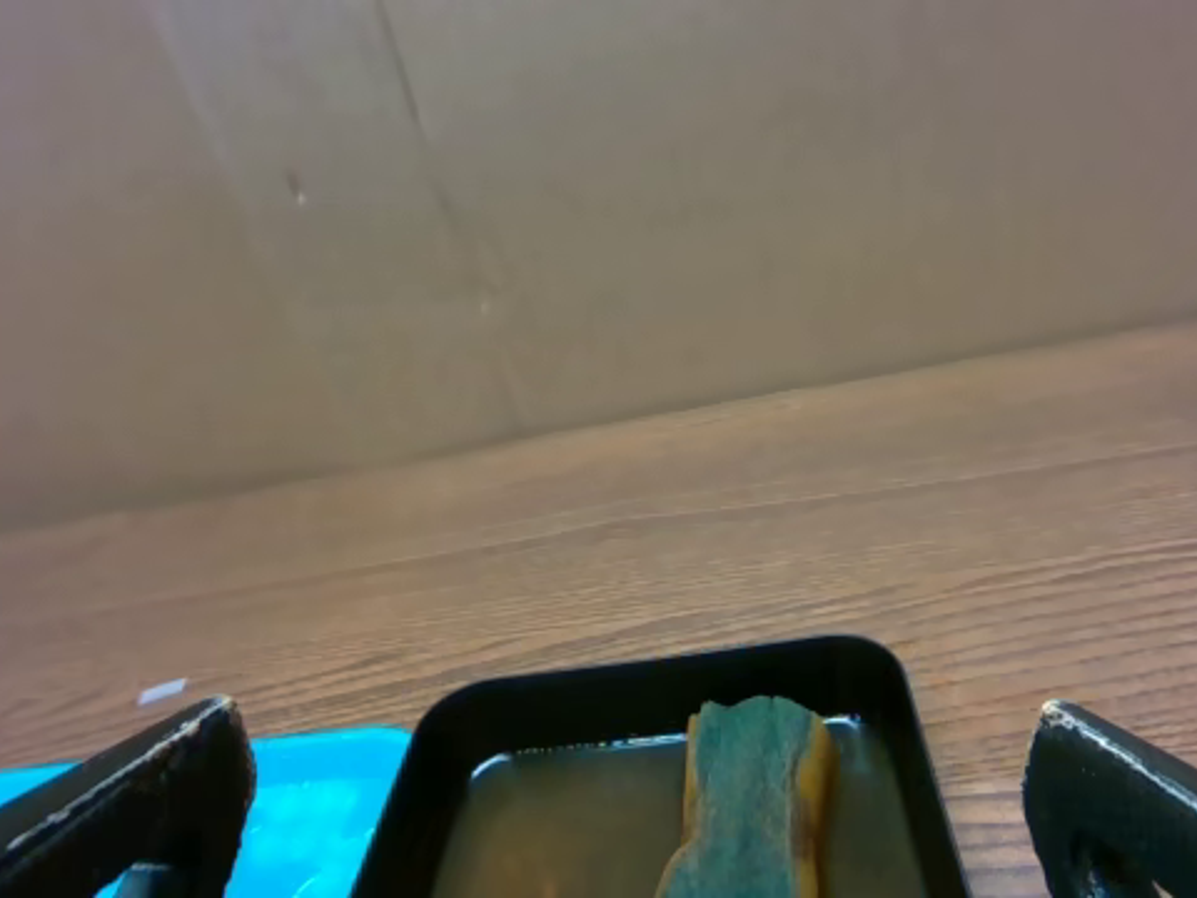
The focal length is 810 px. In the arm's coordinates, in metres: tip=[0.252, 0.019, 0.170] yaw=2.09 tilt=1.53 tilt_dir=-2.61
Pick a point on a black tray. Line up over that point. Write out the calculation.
Black tray: at (642, 799)
Where the gripper would land: below the picture
Error right in the picture: about -0.040 m
Error up in the picture: about 0.146 m
Picture right, in the arm's axes = (cos(yaw), sin(yaw)) = (cos(2.09), sin(2.09)) = (-0.496, 0.868)
Picture up, in the arm's axes = (-sin(yaw), cos(yaw)) = (-0.868, -0.496)
Move = error right * picture right + error up * picture up = -0.040 * (-0.496, 0.868) + 0.146 * (-0.868, -0.496) = (-0.107, -0.107) m
New position = tip + move = (0.252, 0.019) + (-0.107, -0.107) = (0.145, -0.088) m
Length of the move = sqrt((-0.107)^2 + (-0.107)^2) = 0.151 m
Lined up already (within 0.02 m)? 0.151 >= 0.02, so no
